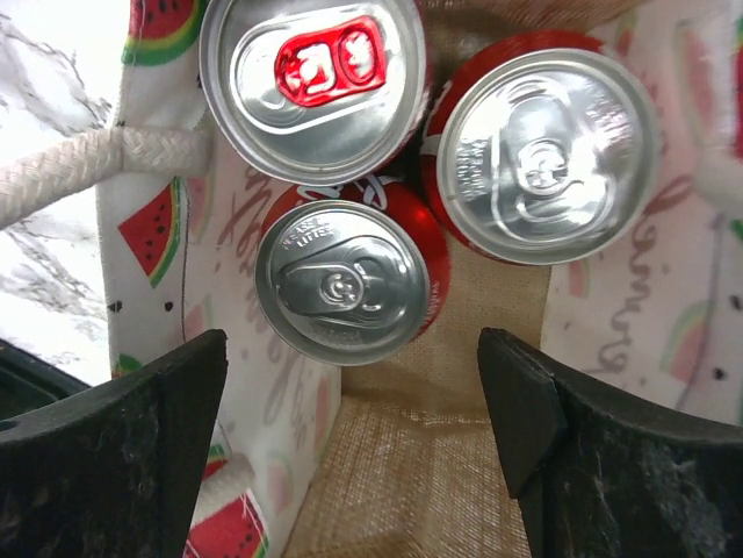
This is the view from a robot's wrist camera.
<question>Determine the axial distance between the fingertips and the beverage can near 316,86.</question>
<answer>1.5 centimetres</answer>
<question>aligned with the beverage can near 316,86 within 4 centimetres?</question>
<answer>nope</answer>
<question>How far to the side of the end effector does the bag near 406,481 lie?</question>
<answer>right 1.9 centimetres</answer>
<question>What's the distance between the gripper's fingertips and the red Coca-Cola can near 354,264?</question>
<answer>2.8 centimetres</answer>
<question>Looking at this photo, what's the depth of the bag near 406,481?</question>
<answer>17.8 centimetres</answer>
